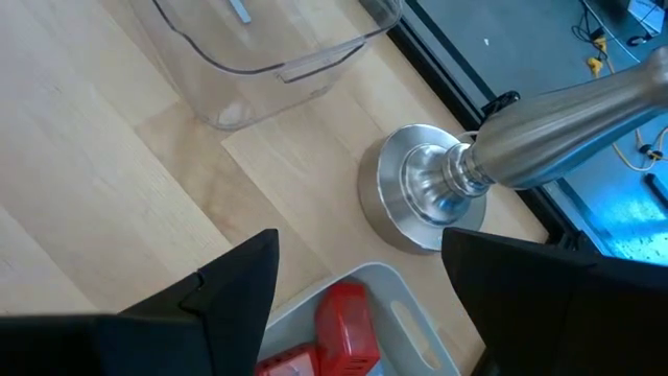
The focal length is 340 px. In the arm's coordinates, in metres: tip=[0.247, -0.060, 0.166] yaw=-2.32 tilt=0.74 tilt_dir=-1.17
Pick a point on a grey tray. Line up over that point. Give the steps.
Grey tray: at (402, 304)
Spot straight below the gripper: (264, 272)
Offset right in the picture ~ 0.090 m
Offset up in the picture ~ -0.023 m
Picture right, in the arm's axes = (cos(yaw), sin(yaw)) = (cos(-2.32), sin(-2.32)) = (-0.681, -0.732)
Picture up, in the arm's axes = (-sin(yaw), cos(yaw)) = (0.732, -0.681)
Move = offset right * picture right + offset up * picture up = 0.090 * (-0.681, -0.732) + (-0.023) * (0.732, -0.681) = (-0.078, -0.050) m
Target = tip + move = (0.247, -0.060) + (-0.078, -0.050) = (0.169, -0.110) m
Distance to move = sqrt((-0.078)**2 + (-0.050)**2) = 0.093 m
Already lined up (within 0.02 m)? 0.093 >= 0.02, so no
